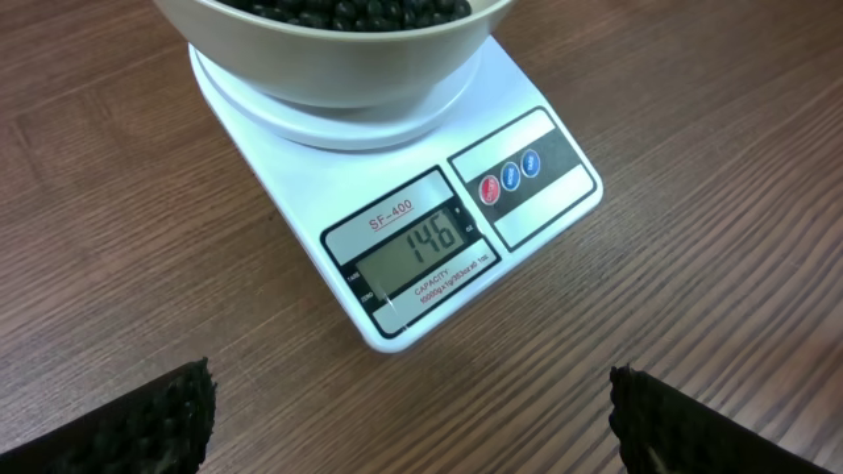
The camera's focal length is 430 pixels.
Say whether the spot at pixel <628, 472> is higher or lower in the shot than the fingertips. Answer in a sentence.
In the shot, the spot at pixel <628, 472> appears lower than the fingertips.
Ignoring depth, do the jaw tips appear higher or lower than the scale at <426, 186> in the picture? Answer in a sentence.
The jaw tips are lower in the picture.
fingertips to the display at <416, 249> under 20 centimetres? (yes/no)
Yes.
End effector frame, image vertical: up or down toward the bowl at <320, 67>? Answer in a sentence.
Nudge it up.
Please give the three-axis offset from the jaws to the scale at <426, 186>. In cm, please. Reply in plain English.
Approximately 0.2 centimetres to the right, 0.4 centimetres up and 12.4 centimetres forward.
